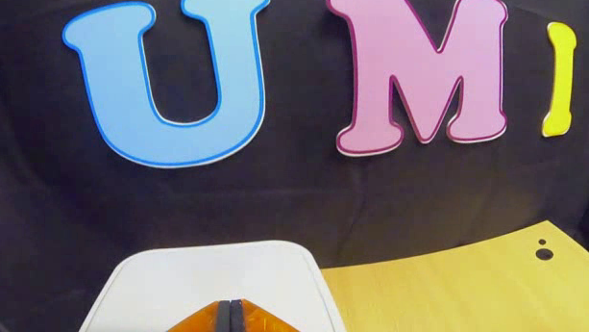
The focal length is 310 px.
Q: How far into the scene is the garbage bin at <191, 284>, counting from the camera?
A: 24.8 cm
Q: Please give distance of the spot at <61, 133> from the garbage bin at <191, 284>.
A: 40.9 cm
Q: What distance is the spot at <147, 256> from the camera at?
A: 28.7 cm
Q: Tell me which of the spot at <483, 135> and the spot at <61, 133> is more distant from the lens.
A: The spot at <483, 135>
Q: What is the depth value of the spot at <99, 172>?
A: 47.3 cm
Q: Give the depth of the spot at <373, 308> relative to the camera.
A: 54.7 cm
Q: distance from camera to the spot at <439, 263>?
A: 65.0 cm
Q: What's the distance to the spot at <233, 105> from the camera position?
A: 44.9 cm
